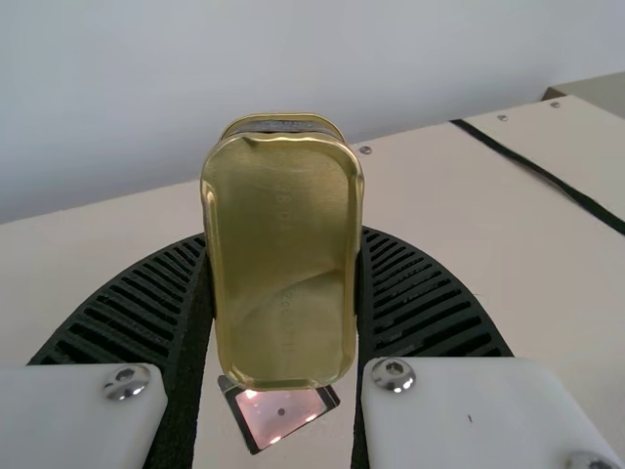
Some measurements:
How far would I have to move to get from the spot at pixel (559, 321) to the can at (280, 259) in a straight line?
about 28.6 cm
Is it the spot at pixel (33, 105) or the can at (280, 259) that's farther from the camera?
the spot at pixel (33, 105)
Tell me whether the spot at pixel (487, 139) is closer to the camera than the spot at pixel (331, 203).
no
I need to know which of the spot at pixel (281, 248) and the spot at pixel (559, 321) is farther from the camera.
the spot at pixel (559, 321)
